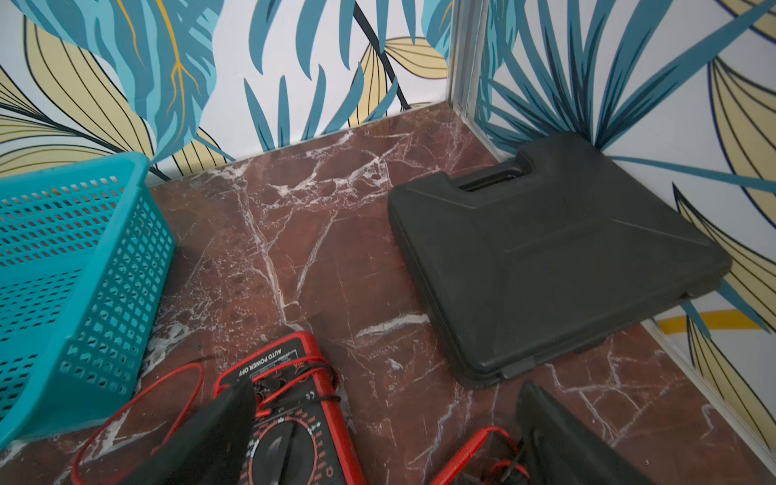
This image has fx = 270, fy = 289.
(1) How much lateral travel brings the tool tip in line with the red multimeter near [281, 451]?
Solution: Left by 71 millimeters.
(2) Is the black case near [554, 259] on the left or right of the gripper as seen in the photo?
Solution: Right.
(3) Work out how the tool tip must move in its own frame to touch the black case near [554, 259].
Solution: Right by 140 millimeters, then down by 26 millimeters, then forward by 131 millimeters.
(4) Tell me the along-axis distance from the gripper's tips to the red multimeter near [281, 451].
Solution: Around 45 millimeters.
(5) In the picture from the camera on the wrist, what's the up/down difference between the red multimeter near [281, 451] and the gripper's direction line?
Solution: Down by 121 millimeters.
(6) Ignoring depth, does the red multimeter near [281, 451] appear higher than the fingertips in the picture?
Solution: No.
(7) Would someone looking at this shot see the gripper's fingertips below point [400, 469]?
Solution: No.
